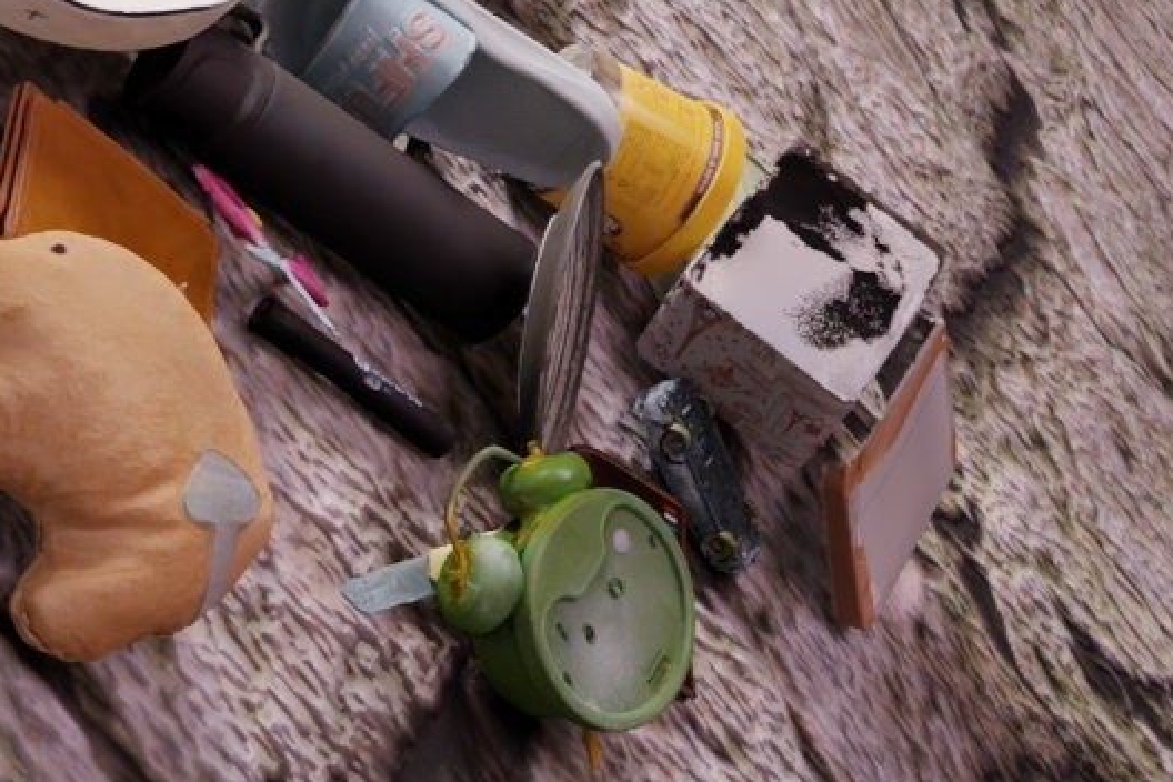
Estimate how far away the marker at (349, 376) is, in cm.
103.8
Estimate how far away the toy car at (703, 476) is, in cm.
121.3
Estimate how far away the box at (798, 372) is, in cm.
128.1
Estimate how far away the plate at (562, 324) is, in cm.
111.3
